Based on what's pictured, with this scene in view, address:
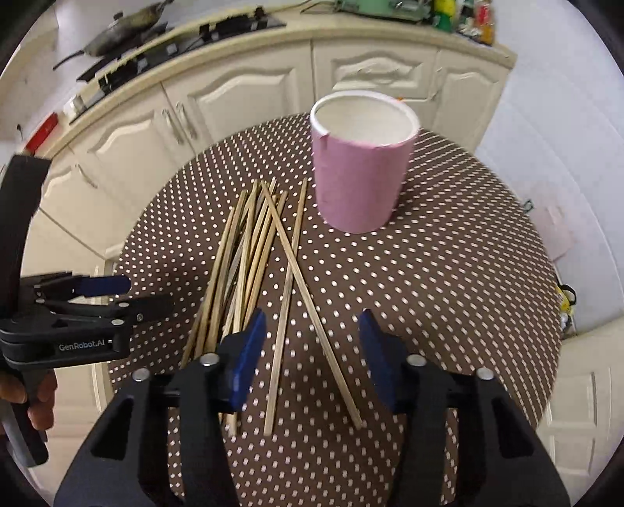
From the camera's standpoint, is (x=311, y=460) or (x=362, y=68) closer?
(x=311, y=460)

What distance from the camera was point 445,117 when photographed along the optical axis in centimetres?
73.2

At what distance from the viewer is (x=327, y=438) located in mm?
152

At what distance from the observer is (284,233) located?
0.233 metres

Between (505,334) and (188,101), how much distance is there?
801 mm

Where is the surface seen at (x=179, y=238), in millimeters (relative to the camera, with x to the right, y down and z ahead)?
(-150, -18, 245)

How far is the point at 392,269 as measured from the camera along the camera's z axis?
21.2 centimetres

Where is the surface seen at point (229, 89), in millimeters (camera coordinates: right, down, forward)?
(-224, -447, 511)

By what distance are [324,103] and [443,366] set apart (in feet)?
0.797

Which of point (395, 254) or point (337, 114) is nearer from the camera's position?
point (337, 114)

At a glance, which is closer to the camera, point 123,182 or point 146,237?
point 146,237

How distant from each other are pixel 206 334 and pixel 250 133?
281mm

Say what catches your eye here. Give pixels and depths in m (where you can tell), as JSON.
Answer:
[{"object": "white panel", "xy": [546, 155]}, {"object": "pan", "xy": [129, 27]}, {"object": "brown polka-dot cloth", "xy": [448, 273], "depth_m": 0.206}, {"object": "pink cup", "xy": [359, 187], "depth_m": 0.183}]

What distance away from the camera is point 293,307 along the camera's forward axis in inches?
8.01

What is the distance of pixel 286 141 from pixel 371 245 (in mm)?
189

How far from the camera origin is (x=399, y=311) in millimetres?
195

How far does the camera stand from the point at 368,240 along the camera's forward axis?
0.744 feet

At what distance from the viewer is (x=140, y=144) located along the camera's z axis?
0.552m
